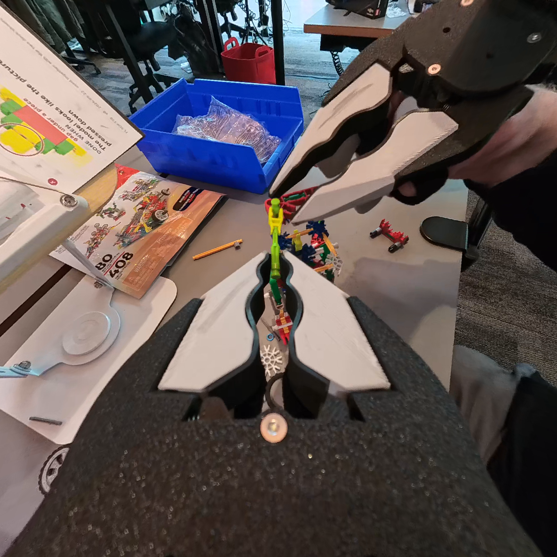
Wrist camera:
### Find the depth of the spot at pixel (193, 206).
0.431 meters from the camera.

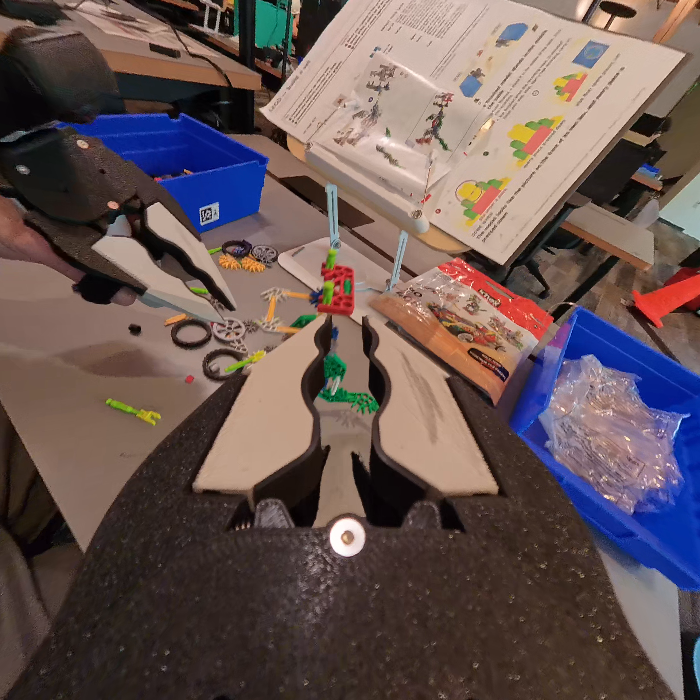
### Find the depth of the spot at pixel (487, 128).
0.356 meters from the camera.

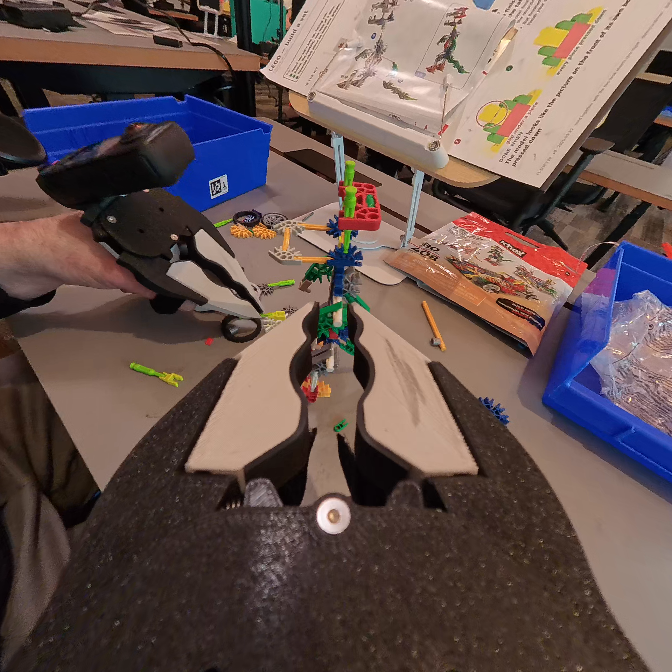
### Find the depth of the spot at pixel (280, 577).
0.044 meters from the camera.

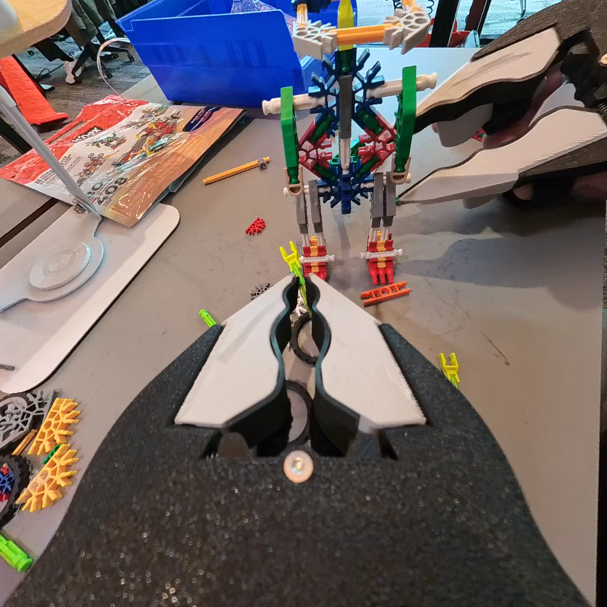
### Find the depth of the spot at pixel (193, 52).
0.359 meters from the camera.

